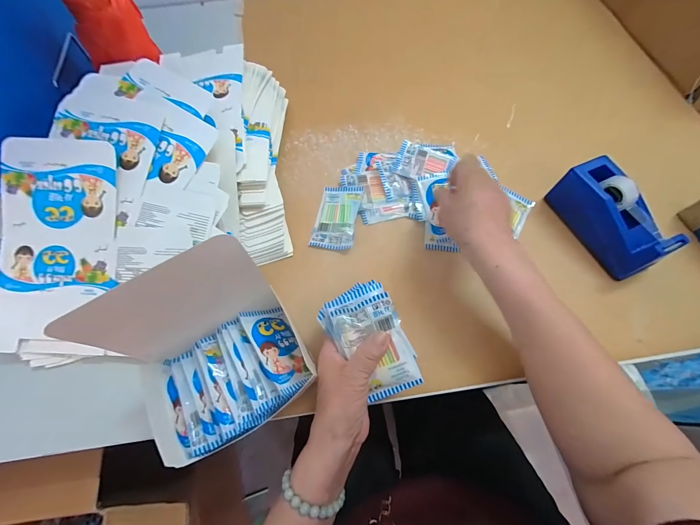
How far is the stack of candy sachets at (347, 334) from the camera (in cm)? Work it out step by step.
Endpoints: (343, 292), (403, 391)
Real size ~ 12.2 cm
Size in the image = sqrt((403 - 343)**2 + (391 - 292)**2) = 116 px
Focal length ~ 300 px
Depth = focal length * real size / size in the image = 300 * 12.2 / 116 = 31.6 cm
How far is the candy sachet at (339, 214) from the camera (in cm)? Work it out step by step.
Endpoints: (344, 186), (329, 250)
Real size ~ 9.7 cm
Size in the image = sqrt((344 - 329)**2 + (250 - 186)**2) = 66 px
Depth = focal length * real size / size in the image = 300 * 9.7 / 66 = 44.1 cm
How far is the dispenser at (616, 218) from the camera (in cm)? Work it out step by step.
Endpoints: (566, 172), (655, 263)
Real size ~ 16.7 cm
Size in the image = sqrt((655 - 566)**2 + (263 - 172)**2) = 127 px
Depth = focal length * real size / size in the image = 300 * 16.7 / 127 = 39.4 cm
